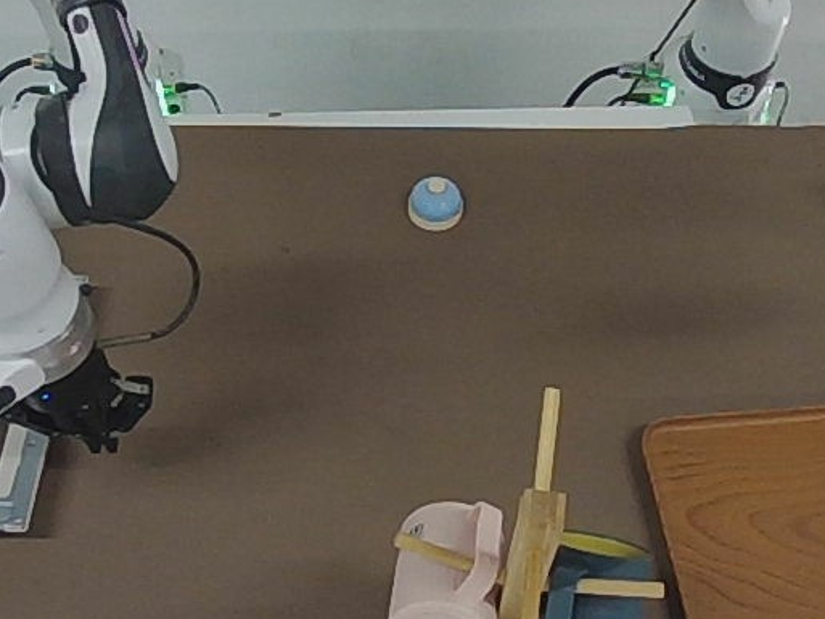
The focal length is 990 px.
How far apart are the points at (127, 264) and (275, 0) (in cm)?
88.8
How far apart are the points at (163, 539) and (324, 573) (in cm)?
15.5
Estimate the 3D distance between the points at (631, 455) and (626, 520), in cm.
6.9
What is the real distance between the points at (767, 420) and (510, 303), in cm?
29.2
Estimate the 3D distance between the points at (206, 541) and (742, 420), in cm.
53.9
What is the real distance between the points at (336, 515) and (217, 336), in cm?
24.5
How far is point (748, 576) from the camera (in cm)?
90.3
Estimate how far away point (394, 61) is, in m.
1.955
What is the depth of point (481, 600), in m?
0.679
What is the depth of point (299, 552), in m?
0.919
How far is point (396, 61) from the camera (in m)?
1.955
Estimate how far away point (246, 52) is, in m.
1.924
